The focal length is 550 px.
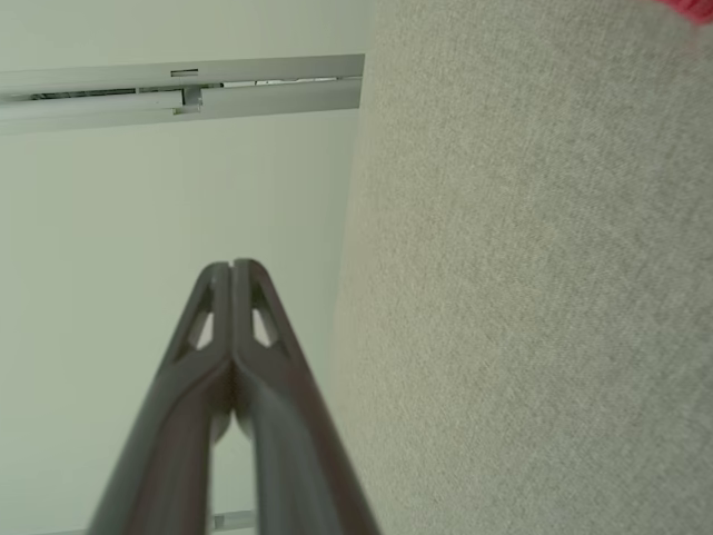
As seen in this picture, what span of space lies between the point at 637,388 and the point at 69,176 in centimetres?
68.8

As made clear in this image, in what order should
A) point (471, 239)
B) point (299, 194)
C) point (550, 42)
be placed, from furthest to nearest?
point (299, 194) > point (471, 239) > point (550, 42)

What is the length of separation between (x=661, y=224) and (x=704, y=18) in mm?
69

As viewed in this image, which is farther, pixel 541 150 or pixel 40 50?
pixel 40 50

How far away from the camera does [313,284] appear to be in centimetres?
90.1

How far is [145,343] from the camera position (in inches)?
34.74

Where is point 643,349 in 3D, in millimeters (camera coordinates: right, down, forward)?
(81, 23, 185)

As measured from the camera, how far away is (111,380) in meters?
0.91

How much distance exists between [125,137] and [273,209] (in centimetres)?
23.7

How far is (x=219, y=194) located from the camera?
755mm

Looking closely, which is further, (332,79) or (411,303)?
(332,79)

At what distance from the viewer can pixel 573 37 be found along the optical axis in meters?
0.20

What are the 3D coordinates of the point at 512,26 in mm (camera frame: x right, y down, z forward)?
(58, -92, 224)

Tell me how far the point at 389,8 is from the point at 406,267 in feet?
0.52

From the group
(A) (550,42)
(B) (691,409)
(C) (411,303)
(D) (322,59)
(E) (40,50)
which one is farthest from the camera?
(D) (322,59)

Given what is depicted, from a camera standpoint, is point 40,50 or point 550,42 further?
point 40,50

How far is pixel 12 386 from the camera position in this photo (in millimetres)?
863

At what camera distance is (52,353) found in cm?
84.2

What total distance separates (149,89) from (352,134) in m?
0.28

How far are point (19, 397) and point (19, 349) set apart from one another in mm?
121

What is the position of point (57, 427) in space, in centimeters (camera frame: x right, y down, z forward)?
(-55.1, 30.7, 94.6)

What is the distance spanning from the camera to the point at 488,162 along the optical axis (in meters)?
0.25

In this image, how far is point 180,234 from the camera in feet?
2.54
